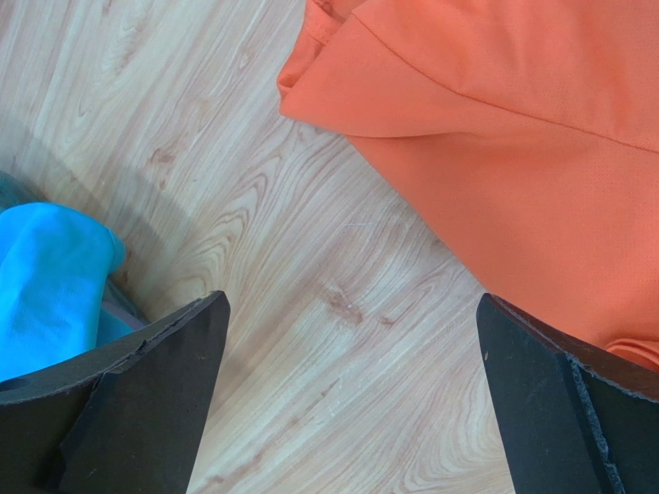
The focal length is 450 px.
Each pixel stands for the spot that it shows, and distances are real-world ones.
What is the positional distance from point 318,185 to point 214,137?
0.09m

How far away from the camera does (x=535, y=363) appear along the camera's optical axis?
0.325 ft

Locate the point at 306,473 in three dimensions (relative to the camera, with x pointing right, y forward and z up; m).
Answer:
(-0.017, 0.331, -0.169)

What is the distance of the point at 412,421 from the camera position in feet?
0.92

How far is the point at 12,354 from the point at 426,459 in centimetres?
24.5

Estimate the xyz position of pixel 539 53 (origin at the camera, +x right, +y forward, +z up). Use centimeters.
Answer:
(10.0, 20.5, 9.2)

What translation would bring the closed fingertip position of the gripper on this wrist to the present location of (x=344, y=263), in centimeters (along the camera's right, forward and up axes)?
(0.2, 13.5, 1.0)

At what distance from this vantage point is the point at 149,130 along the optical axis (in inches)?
13.67

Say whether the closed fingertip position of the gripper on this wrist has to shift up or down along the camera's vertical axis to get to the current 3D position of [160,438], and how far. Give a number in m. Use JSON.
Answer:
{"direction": "down", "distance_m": 0.022}

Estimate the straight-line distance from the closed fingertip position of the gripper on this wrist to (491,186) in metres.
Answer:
0.12

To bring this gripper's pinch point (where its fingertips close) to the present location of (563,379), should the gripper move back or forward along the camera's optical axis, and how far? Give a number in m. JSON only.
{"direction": "back", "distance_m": 0.063}

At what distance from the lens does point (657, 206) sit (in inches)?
7.39

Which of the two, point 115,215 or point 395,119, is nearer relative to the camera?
point 395,119

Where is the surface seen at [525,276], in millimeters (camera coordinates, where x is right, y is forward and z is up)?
(100, 221, -15)

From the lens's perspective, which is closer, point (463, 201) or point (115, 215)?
point (463, 201)

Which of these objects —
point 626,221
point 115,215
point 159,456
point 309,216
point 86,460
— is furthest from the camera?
point 115,215

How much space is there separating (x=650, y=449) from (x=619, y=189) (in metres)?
0.17

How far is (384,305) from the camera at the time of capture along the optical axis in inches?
10.83

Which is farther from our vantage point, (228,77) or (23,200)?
(23,200)

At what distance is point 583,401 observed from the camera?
0.257 feet

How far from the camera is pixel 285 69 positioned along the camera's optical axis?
0.25m

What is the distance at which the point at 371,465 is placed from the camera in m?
0.30

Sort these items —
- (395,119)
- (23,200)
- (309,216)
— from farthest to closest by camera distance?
1. (23,200)
2. (309,216)
3. (395,119)

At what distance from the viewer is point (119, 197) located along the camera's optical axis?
378 millimetres

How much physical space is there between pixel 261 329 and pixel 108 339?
0.10m

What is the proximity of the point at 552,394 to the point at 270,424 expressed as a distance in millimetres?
284
